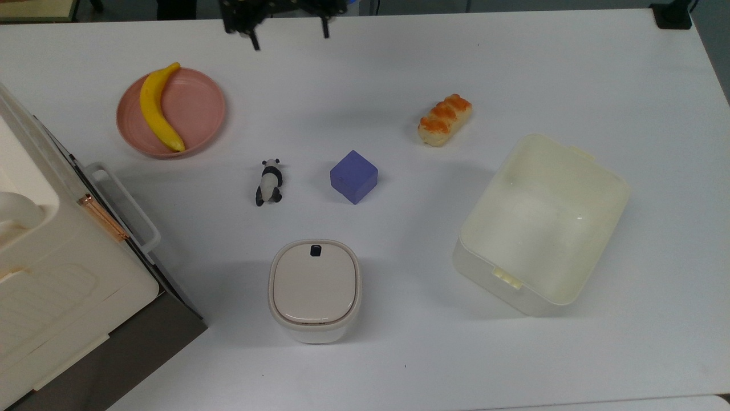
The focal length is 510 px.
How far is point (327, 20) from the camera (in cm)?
65.2
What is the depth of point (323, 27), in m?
0.657
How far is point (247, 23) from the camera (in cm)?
62.2
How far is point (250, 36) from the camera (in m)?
0.646
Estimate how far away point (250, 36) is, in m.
0.647
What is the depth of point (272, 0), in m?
0.588
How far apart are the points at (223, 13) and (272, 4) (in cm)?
6.0
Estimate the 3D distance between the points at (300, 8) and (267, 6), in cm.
4.1
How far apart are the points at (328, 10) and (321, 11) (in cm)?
1.3
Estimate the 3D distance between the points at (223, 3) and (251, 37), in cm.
7.2
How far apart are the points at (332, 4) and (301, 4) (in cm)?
4.7
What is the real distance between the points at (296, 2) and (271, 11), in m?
0.032
